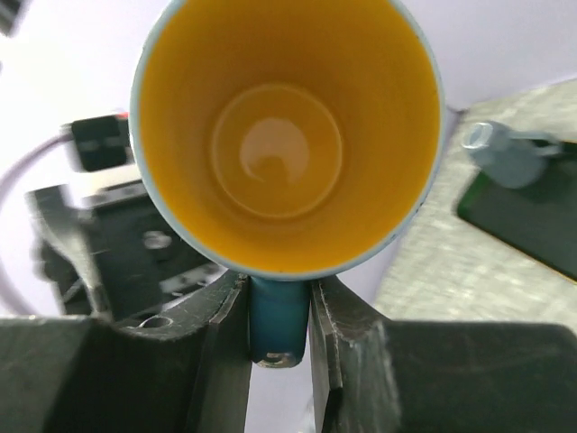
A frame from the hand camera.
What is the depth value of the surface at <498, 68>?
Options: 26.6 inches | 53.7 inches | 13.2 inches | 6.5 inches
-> 26.6 inches
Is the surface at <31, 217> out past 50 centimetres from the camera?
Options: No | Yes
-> Yes
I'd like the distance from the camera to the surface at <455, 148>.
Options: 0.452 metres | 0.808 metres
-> 0.808 metres
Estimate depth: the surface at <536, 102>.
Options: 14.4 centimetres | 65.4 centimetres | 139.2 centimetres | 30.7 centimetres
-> 65.4 centimetres
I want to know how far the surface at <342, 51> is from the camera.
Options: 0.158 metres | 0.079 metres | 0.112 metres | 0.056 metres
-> 0.112 metres
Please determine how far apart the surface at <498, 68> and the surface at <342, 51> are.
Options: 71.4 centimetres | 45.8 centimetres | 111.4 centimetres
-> 71.4 centimetres
